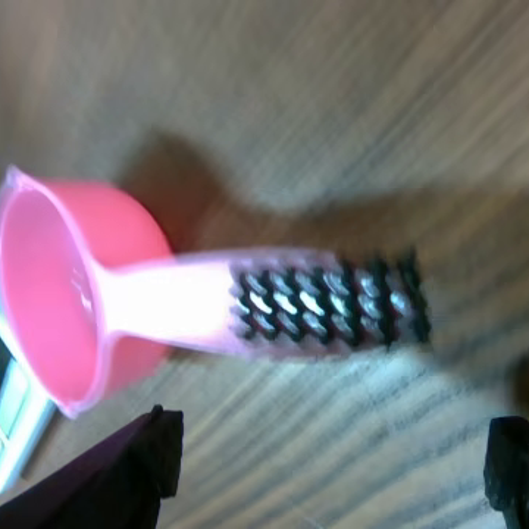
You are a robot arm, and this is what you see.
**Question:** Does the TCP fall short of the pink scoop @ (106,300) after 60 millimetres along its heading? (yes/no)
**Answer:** No

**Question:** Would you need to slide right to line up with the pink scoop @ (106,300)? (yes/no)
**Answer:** No

